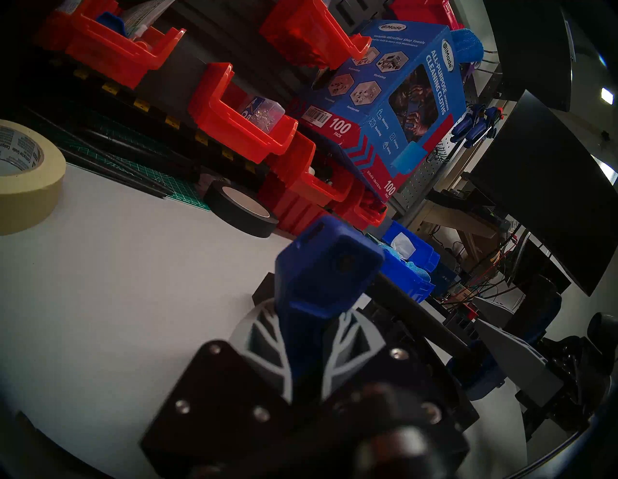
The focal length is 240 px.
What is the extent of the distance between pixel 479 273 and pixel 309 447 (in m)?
1.616

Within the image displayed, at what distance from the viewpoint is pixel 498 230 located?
2.989 feet

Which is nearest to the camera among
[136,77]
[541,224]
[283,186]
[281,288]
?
[281,288]

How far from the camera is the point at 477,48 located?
0.285 metres

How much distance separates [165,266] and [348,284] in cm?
12.6

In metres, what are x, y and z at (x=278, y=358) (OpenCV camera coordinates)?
(-0.010, 0.039, 0.076)

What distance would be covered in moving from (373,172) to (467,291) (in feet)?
3.018

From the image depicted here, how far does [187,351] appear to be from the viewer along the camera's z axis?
0.357ft

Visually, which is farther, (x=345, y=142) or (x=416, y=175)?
(x=416, y=175)

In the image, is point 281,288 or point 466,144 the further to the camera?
point 466,144

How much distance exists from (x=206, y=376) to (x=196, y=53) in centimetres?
43.2

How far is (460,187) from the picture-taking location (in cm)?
108.9

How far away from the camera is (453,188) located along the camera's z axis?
1.093 m

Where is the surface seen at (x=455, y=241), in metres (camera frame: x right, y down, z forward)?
(1.128, 0.004, 1.718)

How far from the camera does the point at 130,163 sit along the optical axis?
0.247 m

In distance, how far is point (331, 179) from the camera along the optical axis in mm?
377

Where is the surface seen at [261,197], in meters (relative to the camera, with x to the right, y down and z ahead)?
(-0.090, -0.081, 0.443)

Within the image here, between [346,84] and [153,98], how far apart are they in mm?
282

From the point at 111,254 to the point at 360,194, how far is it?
1.180ft

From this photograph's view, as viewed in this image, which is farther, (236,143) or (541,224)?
(541,224)

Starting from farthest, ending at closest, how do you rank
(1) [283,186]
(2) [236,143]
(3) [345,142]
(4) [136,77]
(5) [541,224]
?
(5) [541,224] > (1) [283,186] > (3) [345,142] > (2) [236,143] > (4) [136,77]

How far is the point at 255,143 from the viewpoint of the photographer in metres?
0.262

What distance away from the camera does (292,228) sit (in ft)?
1.443
